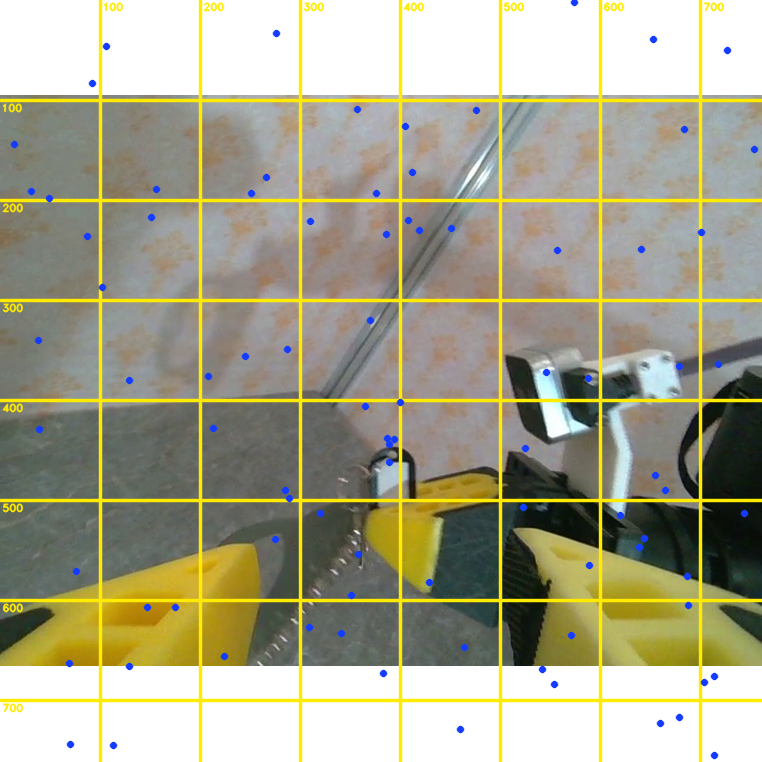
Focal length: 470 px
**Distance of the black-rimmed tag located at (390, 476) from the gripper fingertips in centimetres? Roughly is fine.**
about 12 centimetres

